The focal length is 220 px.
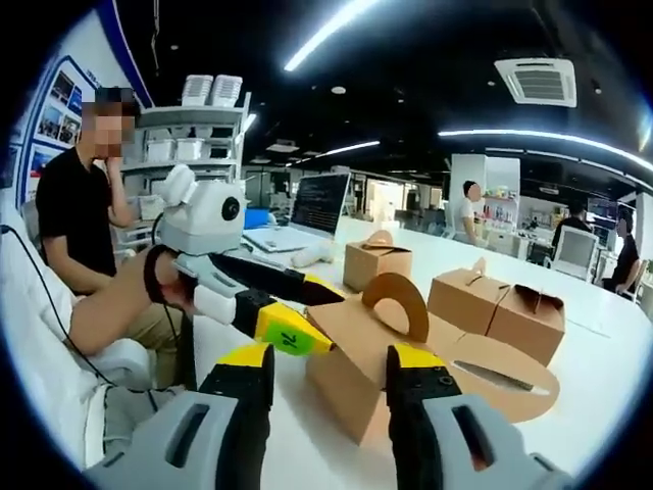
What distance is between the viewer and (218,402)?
5.3 centimetres

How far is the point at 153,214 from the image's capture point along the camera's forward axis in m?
1.506

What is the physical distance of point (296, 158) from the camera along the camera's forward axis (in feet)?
17.860

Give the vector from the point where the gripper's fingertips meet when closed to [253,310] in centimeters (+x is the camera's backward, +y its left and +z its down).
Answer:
(-0.5, 6.2, -1.3)

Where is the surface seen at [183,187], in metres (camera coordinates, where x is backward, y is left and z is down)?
(-0.148, 0.126, -0.051)

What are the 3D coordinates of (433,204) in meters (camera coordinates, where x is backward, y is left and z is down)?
(-5.072, -2.679, -1.087)

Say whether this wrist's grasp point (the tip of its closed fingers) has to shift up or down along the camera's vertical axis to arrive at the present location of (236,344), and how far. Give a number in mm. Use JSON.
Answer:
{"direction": "down", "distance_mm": 63}

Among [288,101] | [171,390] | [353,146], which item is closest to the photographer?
[171,390]

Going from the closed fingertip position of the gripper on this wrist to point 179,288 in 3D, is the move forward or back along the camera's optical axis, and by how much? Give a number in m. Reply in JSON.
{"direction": "forward", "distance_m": 0.037}

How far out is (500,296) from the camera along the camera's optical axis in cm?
18.8

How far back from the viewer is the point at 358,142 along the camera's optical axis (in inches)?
186.52

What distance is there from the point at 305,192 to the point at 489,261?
81.7 centimetres

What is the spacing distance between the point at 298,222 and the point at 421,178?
5.190m

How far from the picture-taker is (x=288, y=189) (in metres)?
5.808

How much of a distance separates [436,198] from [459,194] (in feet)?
2.624

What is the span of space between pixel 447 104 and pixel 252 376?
12.244ft

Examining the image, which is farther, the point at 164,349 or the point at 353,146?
the point at 353,146

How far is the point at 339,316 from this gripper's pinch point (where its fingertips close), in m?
0.021

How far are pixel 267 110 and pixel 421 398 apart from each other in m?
4.407

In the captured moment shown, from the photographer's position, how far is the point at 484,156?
11.922 ft

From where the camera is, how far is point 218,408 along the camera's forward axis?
0.050 metres

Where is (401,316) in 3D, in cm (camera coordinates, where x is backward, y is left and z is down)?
(-14.6, -5.3, 5.2)

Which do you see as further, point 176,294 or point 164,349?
point 164,349

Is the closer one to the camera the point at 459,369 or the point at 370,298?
the point at 459,369

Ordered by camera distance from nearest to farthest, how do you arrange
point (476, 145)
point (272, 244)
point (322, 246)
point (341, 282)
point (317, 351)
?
point (317, 351), point (341, 282), point (322, 246), point (272, 244), point (476, 145)

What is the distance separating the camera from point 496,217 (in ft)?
9.300

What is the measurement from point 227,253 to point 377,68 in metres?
2.936
